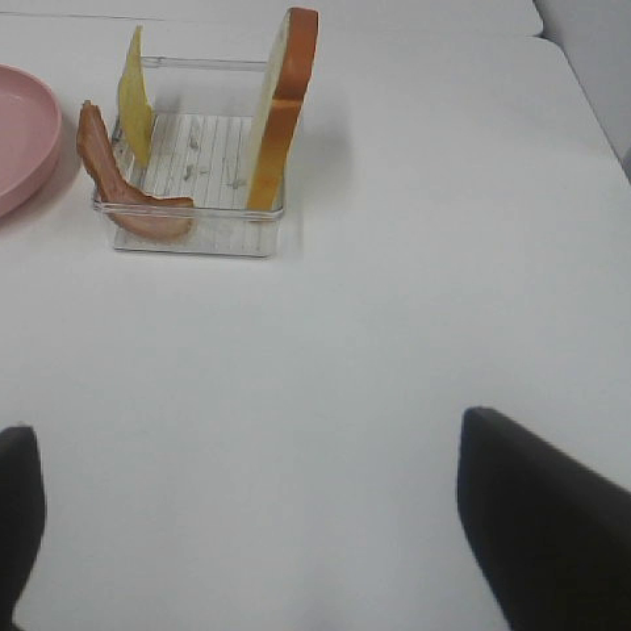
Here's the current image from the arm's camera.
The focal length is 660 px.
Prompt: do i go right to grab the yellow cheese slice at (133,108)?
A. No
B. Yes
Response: A

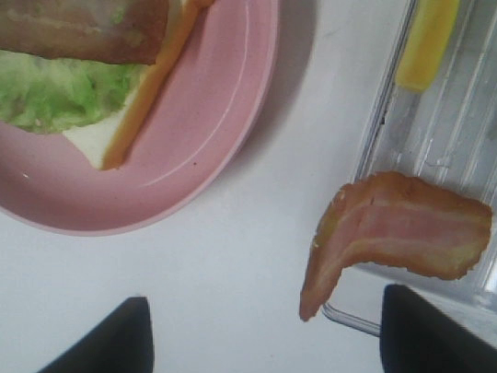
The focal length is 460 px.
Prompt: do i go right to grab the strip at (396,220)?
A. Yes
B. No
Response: A

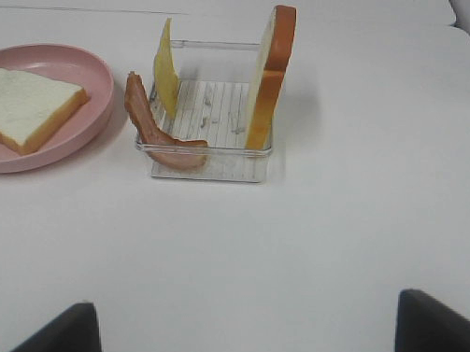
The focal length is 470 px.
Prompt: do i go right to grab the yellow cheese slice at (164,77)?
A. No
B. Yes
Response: A

